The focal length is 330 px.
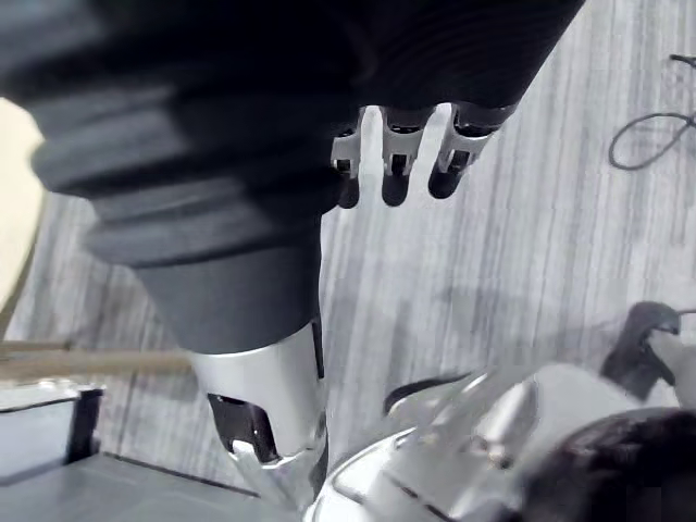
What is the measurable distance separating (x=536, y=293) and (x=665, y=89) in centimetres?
40.4

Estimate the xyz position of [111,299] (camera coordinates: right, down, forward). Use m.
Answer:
(-0.498, 0.060, 0.727)

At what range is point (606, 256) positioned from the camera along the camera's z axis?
20.78 inches

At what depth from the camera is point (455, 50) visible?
6.6cm

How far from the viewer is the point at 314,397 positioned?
2.95 inches

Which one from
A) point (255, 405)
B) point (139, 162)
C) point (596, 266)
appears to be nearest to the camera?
point (139, 162)

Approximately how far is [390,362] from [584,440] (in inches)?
19.17

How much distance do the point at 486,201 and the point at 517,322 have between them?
8.36 inches

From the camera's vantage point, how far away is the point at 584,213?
21.39 inches

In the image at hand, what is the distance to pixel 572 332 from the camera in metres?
0.524

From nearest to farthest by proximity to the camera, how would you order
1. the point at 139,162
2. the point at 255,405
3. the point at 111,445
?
the point at 139,162
the point at 255,405
the point at 111,445

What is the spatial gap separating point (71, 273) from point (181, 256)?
916mm

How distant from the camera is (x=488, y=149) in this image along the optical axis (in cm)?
59.2

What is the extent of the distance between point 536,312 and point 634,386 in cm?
17.0

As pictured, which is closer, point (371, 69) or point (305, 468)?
point (371, 69)

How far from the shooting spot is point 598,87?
566 millimetres

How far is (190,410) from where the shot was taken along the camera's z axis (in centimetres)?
65.0

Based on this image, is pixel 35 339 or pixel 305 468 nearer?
pixel 305 468

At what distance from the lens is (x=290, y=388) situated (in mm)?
68

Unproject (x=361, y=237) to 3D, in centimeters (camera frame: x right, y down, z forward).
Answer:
(4.3, -6.6, 62.2)

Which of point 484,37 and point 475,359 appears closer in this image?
point 484,37

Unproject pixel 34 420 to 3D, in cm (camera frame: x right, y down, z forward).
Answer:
(-52.8, 25.7, 56.8)

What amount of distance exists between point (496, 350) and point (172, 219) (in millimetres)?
587
